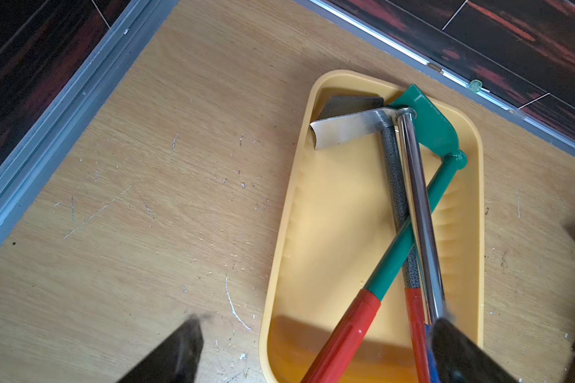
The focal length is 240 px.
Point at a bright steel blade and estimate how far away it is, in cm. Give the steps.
Position in the image: (346, 129)
Edge pixels: (315, 135), (398, 114)
Apparent span = sqrt((398 - 315)**2 + (135 - 114)**2) = 86 px
True span ~ 11.2 cm
Distance from the camera = focal length * true span / apparent span = 240 * 11.2 / 86 = 31.3 cm
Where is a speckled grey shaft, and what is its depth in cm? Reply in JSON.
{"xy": [393, 170], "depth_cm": 32.2}
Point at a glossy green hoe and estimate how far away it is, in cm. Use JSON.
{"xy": [402, 251], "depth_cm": 27.2}
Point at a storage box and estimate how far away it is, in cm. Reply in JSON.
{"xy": [330, 219], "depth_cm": 33.6}
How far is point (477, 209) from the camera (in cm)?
31.1
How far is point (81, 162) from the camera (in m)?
0.294
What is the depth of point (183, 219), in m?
0.302
